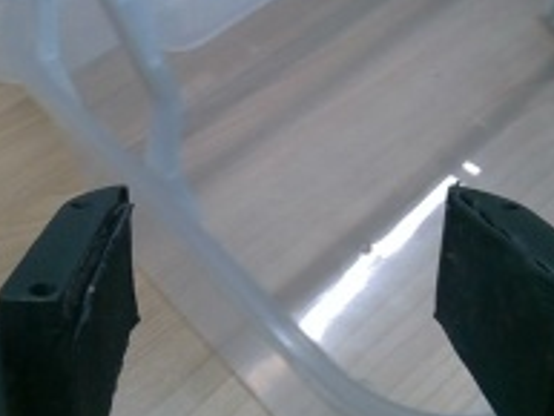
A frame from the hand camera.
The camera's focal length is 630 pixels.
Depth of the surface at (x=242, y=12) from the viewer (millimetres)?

336 millimetres

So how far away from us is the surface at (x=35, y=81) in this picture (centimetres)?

18.1 centimetres

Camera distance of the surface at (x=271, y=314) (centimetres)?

24.5 centimetres

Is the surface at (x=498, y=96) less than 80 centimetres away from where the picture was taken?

yep

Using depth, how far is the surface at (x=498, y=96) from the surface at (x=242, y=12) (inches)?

5.4 inches

